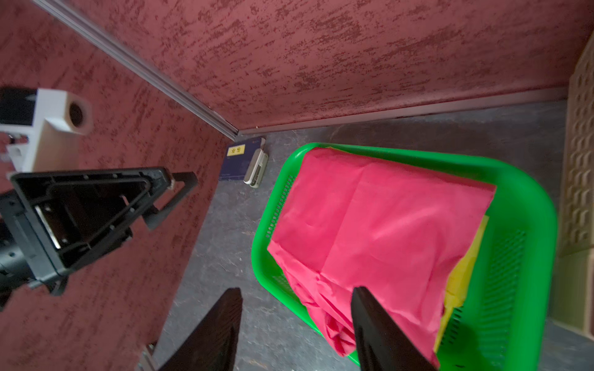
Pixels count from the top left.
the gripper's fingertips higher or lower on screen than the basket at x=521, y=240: lower
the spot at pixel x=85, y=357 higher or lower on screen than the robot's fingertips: lower
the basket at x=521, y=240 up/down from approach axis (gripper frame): 60mm down
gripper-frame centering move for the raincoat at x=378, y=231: 104mm to the right / 77mm down
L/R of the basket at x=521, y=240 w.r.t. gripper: right
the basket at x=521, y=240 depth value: 217mm
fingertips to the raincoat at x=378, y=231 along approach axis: 145mm
